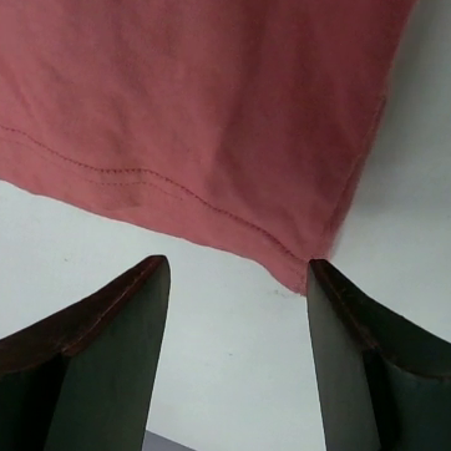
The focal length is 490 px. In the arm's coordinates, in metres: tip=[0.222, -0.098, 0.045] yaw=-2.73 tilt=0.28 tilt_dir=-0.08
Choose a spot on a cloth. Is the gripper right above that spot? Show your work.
Cloth: pixel (170, 69)
Going straight down, the gripper lands at: (260, 205)
Gap right in the picture ~ -0.028 m
Gap up in the picture ~ 0.047 m
Picture right, in the arm's axes = (cos(yaw), sin(yaw)) = (cos(-2.73), sin(-2.73)) = (-0.916, -0.400)
Picture up, in the arm's axes = (-sin(yaw), cos(yaw)) = (0.400, -0.916)
Move = gap right * picture right + gap up * picture up = -0.028 * (-0.916, -0.400) + 0.047 * (0.400, -0.916) = (0.044, -0.032) m
Goal = tip + move = (0.222, -0.098) + (0.044, -0.032) = (0.266, -0.130) m
Length of the move = sqrt(0.044**2 + (-0.032)**2) = 0.054 m
Lined up (within 0.02 m)? 0.054 >= 0.02, so no
